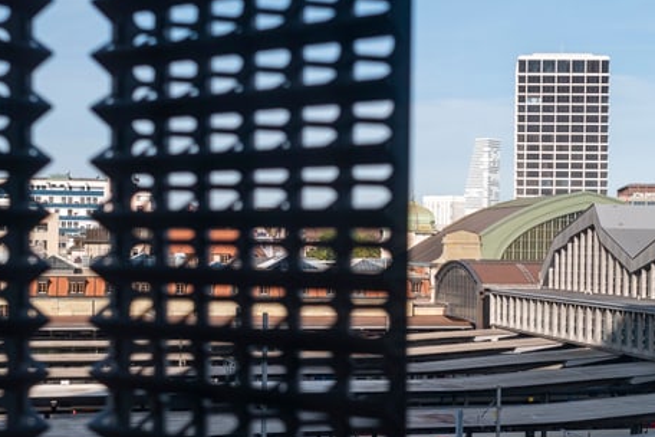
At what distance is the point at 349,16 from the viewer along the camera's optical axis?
7.61 meters

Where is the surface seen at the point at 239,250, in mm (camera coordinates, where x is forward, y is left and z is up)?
(8207, 635, -235)

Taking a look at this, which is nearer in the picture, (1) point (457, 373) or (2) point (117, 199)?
(2) point (117, 199)

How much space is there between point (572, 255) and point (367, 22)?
60908 millimetres

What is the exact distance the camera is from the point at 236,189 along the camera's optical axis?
8.30 metres

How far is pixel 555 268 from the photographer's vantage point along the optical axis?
228 ft

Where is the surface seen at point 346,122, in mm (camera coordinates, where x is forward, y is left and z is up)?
(7590, -132, 637)

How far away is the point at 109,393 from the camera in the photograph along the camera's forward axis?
8.91m

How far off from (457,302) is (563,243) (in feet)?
38.6

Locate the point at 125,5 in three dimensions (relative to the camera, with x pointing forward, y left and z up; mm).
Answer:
(8713, 1517, 1606)

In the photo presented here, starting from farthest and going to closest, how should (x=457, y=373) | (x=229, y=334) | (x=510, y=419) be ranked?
1. (x=457, y=373)
2. (x=510, y=419)
3. (x=229, y=334)

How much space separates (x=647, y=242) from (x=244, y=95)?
2133 inches

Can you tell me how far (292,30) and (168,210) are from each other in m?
1.77

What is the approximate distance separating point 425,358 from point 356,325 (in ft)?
30.4

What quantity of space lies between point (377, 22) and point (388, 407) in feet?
8.14

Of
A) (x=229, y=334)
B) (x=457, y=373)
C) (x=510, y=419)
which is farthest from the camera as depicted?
(x=457, y=373)

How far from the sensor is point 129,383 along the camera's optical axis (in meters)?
8.52

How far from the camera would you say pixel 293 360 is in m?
7.82

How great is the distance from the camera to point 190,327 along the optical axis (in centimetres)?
817

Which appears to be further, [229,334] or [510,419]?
[510,419]

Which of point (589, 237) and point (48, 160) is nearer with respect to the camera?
point (48, 160)

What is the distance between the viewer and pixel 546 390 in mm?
48351

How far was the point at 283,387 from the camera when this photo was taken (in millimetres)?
8150
